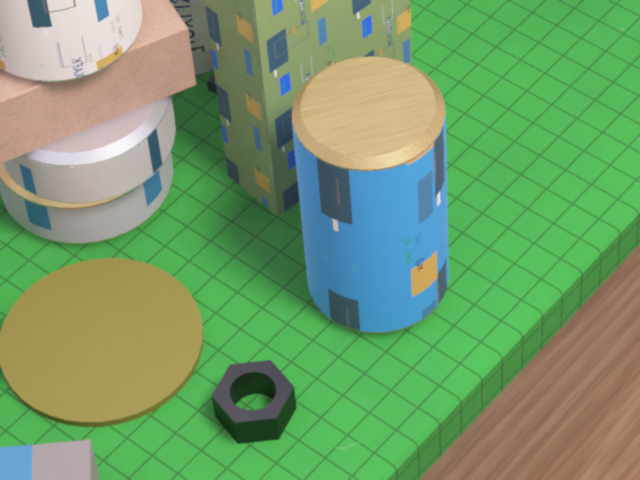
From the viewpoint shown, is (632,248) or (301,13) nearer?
(301,13)

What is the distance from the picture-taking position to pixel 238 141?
1.066m

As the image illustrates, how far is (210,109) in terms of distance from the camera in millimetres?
1130

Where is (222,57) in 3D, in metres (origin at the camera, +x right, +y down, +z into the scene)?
(-0.045, -0.084, 1.026)

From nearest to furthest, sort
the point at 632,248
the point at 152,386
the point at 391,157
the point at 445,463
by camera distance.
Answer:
the point at 391,157
the point at 152,386
the point at 632,248
the point at 445,463

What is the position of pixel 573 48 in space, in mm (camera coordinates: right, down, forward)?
(129, -98, 1142)

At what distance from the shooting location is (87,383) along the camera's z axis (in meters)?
1.020

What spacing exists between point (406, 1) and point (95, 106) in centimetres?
15.5

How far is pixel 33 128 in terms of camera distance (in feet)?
3.323

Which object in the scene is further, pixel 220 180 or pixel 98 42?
pixel 220 180

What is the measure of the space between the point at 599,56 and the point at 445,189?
18.5 cm

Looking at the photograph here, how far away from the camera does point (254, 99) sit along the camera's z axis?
102.6 centimetres

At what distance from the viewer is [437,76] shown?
1.135m

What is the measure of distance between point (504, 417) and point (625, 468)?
11.0cm

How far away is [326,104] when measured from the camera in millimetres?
960

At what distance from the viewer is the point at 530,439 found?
184.5 cm

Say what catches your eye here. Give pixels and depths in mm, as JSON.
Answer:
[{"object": "coaster", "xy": [101, 342], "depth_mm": 1034}, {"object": "nut", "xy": [251, 384], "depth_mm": 1010}]

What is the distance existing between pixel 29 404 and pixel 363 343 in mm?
155
